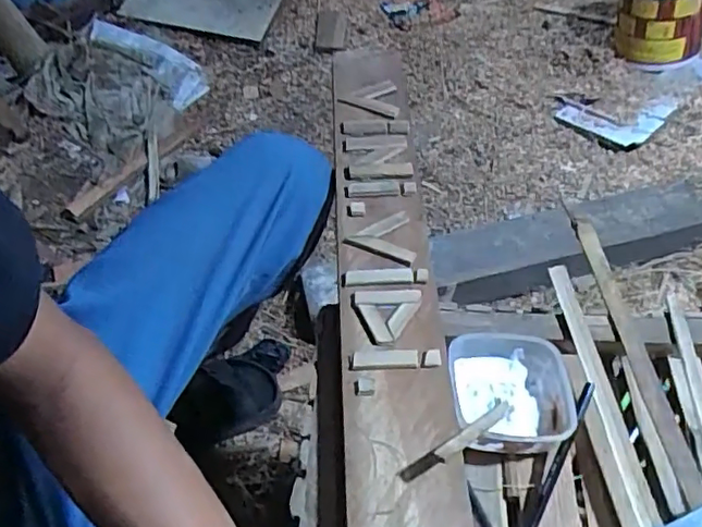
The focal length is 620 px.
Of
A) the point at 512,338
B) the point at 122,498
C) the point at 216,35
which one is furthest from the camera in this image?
the point at 216,35

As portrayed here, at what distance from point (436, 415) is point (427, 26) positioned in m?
1.242

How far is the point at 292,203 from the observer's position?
0.618 m

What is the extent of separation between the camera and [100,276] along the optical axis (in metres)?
0.559

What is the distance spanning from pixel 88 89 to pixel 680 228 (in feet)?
3.731

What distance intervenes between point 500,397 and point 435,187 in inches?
28.13

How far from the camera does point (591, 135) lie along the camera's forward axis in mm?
1259

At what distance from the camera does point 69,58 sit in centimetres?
129.0

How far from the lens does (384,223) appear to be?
22.82 inches

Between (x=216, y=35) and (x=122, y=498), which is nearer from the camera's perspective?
(x=122, y=498)

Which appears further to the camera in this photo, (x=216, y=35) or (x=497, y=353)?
(x=216, y=35)

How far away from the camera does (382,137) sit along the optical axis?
0.656m

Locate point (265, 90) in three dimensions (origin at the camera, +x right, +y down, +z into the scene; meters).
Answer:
(-0.181, -0.363, 1.316)

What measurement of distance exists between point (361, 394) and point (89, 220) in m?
0.797

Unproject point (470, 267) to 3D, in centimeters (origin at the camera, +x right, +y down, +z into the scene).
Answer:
(18.7, 0.6, 97.4)

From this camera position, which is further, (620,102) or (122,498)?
(620,102)

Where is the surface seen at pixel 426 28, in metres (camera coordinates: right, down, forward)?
(0.179, -0.558, 1.486)

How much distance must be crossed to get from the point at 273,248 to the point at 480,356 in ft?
0.736

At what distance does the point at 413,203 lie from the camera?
0.602 m

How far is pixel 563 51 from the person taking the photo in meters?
1.406

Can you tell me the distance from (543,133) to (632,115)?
0.601 ft

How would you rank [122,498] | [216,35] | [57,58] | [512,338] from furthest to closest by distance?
[216,35], [57,58], [512,338], [122,498]

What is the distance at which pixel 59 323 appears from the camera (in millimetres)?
378
